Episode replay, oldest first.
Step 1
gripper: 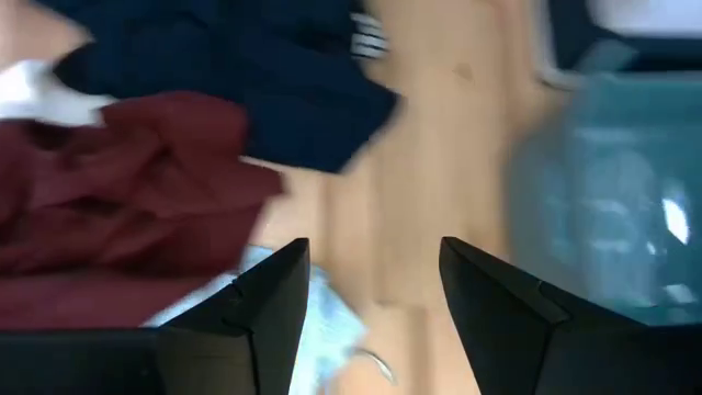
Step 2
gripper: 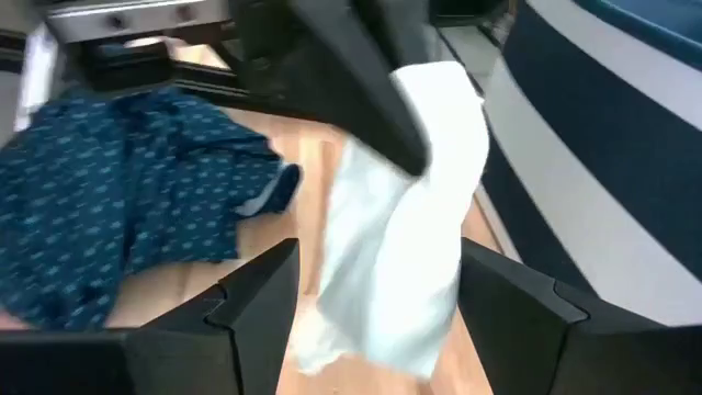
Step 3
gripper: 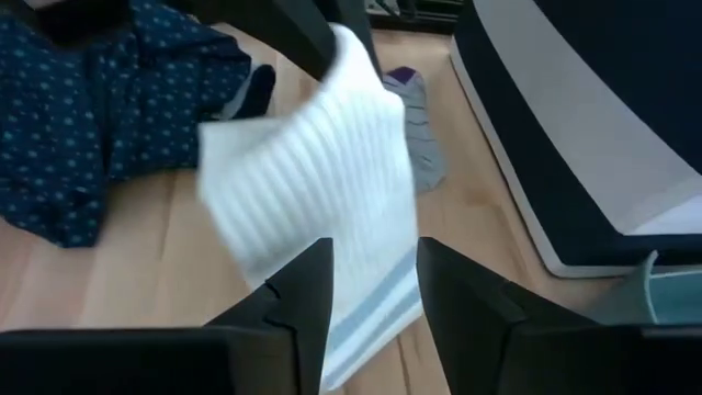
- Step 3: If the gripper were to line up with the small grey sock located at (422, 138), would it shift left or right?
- Right.
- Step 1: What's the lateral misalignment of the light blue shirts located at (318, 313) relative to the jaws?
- Left by 1.3 in.
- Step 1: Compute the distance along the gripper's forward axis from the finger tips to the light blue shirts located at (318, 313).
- Approximately 4.7 in.
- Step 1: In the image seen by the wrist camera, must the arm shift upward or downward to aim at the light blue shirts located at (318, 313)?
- Down.
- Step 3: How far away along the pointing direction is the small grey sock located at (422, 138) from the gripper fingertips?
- Approximately 10.7 in.
